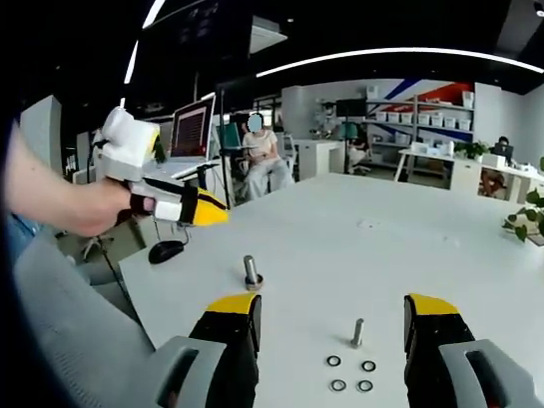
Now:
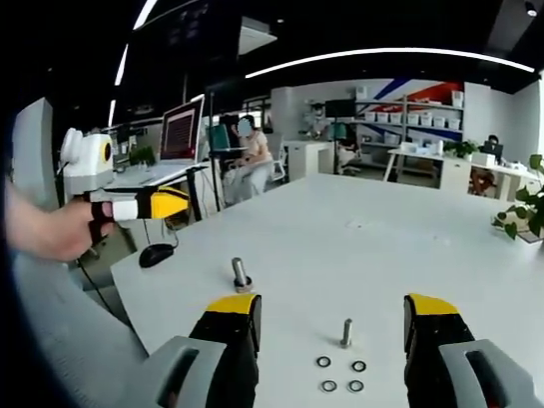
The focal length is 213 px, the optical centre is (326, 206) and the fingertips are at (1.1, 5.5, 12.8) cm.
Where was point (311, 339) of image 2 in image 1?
[321, 338]
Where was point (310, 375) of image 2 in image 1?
[320, 374]
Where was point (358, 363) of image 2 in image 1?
[368, 363]
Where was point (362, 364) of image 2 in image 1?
[372, 364]
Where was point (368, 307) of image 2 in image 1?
[376, 307]
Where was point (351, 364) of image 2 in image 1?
[361, 364]
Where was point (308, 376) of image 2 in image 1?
[318, 375]
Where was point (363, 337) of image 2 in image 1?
[374, 337]
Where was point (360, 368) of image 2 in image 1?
[370, 368]
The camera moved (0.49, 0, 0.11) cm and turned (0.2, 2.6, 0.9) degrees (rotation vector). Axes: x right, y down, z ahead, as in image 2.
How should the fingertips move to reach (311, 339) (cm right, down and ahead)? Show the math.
In image 1: (321, 338)
Lens distortion: too large to triangulate
Depth ≈ 26.0 cm
Right of the camera ≈ -2.1 cm
Down from the camera ≈ 18.9 cm
Offset = (right, down, depth) − fingertips = (-2.1, 18.9, 26.0) − (1.1, 5.5, 12.8) = (-3.2, 13.4, 13.2) cm
Between the fingers? no
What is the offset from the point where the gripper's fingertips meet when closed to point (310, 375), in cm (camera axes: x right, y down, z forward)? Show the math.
In image 1: (320, 374)
Lens distortion: too large to triangulate
Depth ≈ 20.2 cm
Right of the camera ≈ -1.9 cm
Down from the camera ≈ 20.9 cm
Offset = (right, down, depth) − fingertips = (-1.9, 20.9, 20.2) − (1.1, 5.5, 12.8) = (-3.0, 15.4, 7.4) cm
Between the fingers? no
